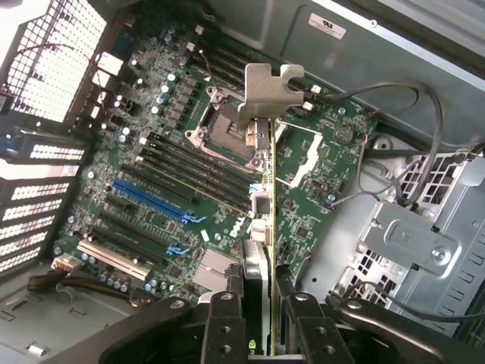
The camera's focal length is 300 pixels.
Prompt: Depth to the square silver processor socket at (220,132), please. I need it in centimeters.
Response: approximately 34.4 cm

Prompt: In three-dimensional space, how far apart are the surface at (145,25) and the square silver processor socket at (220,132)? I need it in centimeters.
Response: approximately 14.9 cm

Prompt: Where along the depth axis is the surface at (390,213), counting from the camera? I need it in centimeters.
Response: approximately 27.2 cm

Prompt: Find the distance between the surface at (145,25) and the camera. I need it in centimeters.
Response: approximately 33.7 cm

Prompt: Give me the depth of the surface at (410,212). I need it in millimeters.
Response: approximately 273 mm

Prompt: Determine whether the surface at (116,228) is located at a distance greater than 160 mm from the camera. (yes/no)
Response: yes

